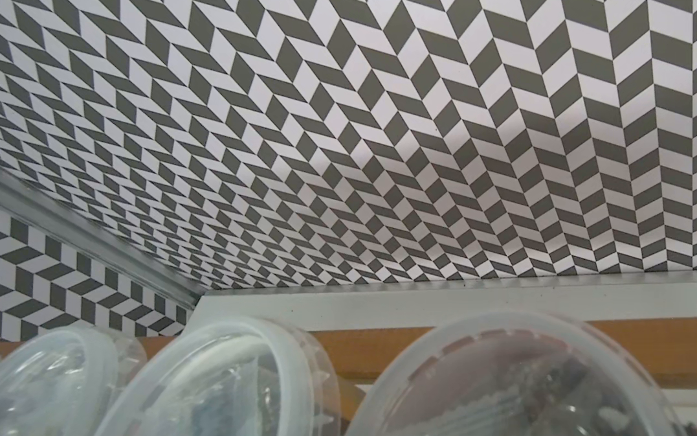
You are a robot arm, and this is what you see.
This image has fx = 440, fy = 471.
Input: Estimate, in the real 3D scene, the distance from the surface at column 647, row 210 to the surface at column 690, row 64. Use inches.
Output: Looks like 5.9in.
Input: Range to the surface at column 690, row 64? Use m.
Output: Close to 0.228m.
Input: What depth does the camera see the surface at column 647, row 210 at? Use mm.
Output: I'd say 338mm.
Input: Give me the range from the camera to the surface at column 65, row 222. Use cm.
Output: Around 70.7cm.
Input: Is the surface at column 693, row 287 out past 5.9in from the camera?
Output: yes
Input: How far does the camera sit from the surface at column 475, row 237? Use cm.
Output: Roughly 46.0cm from the viewpoint.
